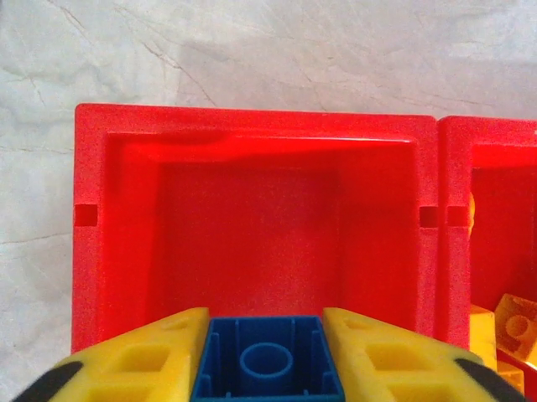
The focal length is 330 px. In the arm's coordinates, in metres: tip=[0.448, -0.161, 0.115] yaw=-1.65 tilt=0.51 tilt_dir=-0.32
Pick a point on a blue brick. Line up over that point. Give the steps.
Blue brick: at (267, 364)
Going straight down, the gripper lands at: (266, 325)
Gap right in the picture: about 0.000 m
Gap up in the picture: about -0.010 m
Picture right, in the arm's axes = (cos(yaw), sin(yaw)) = (cos(-1.65), sin(-1.65)) = (-0.079, -0.997)
Picture up, in the arm's axes = (-sin(yaw), cos(yaw)) = (0.997, -0.079)
Move = gap right * picture right + gap up * picture up = 0.000 * (-0.079, -0.997) + (-0.010) * (0.997, -0.079) = (-0.010, 0.001) m
New position = tip + move = (0.448, -0.161) + (-0.010, 0.001) = (0.438, -0.160) m
Distance to move = sqrt((-0.010)^2 + 0.001^2) = 0.010 m
Lined up to begin with (within 0.02 m)? 0.010 < 0.02, so yes
